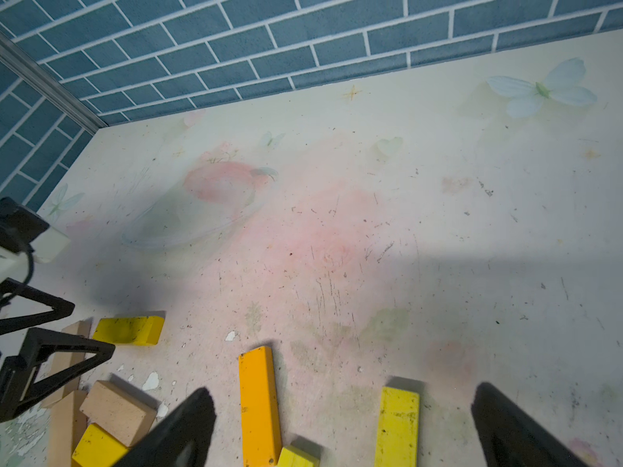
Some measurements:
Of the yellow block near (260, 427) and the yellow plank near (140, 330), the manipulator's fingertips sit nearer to the yellow block.
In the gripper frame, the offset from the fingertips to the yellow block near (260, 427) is 65 mm left, 145 mm down and 75 mm forward.
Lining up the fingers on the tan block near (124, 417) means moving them 217 mm left and 180 mm down.
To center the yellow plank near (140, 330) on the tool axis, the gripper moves 234 mm left and 138 mm down.
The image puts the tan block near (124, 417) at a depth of 269 mm.
